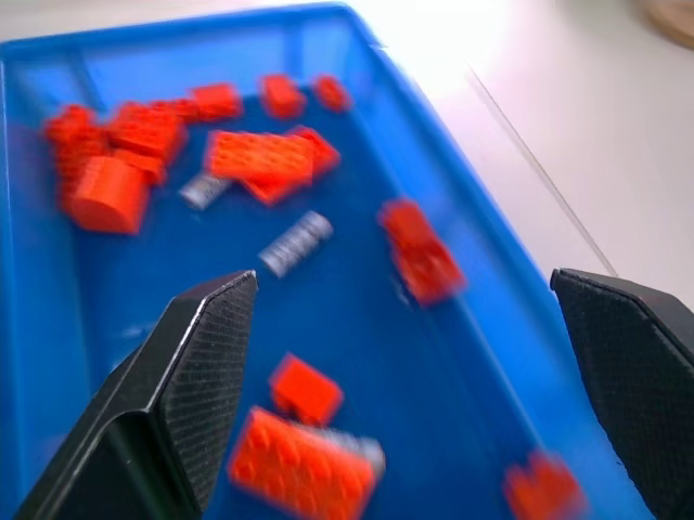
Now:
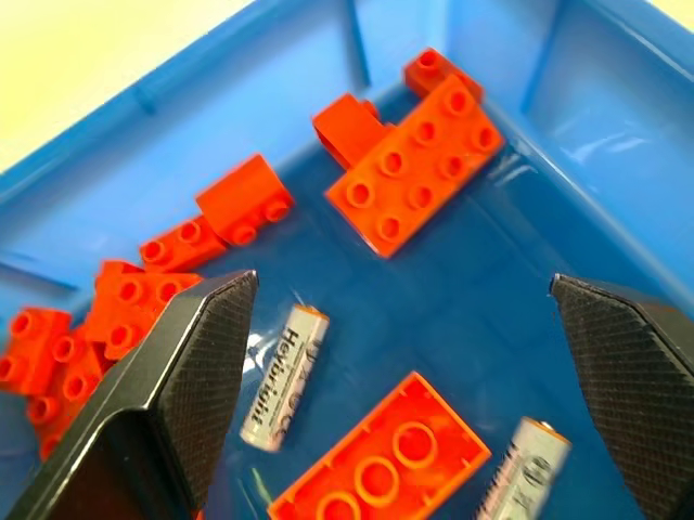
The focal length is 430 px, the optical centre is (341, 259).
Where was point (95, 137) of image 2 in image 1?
[140, 50]
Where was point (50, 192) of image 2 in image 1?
[104, 65]
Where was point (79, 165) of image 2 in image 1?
[125, 60]
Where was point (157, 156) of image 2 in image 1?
[162, 77]
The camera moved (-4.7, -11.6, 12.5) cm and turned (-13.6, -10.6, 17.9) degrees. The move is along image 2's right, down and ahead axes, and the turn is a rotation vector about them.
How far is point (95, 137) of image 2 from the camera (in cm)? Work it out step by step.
Match in image 1: (140, 50)
Lens distortion: small
Without the rotation = (140, 50) rotated by (13.6, 10.6, -17.9) degrees = (138, 0)
Disparity in y = 0 - 137 = -137 px
Pixels from centre = 0 - 259 = -259 px
Depth = (focal length * move down - pixels from centre * move ahead) / disparity = (430 * (-11.6) - (-259) * 12.5) / (-137) = (-4988 - (-3237.5)) / (-137) = -1750.5 / (-137) = 12.8 cm
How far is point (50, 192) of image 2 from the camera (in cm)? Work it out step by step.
Match in image 1: (104, 65)
Lens distortion: small
Without the rotation = (104, 65) rotated by (13.6, 10.6, -17.9) degrees = (114, 31)
Disparity in y = 31 - 192 = -161 px
Pixels from centre = 31 - 259 = -228 px
Depth = (focal length * move down - pixels from centre * move ahead) / disparity = (430 * (-11.6) - (-228) * 12.5) / (-161) = (-4988 - (-2850)) / (-161) = -2138 / (-161) = 13.3 cm
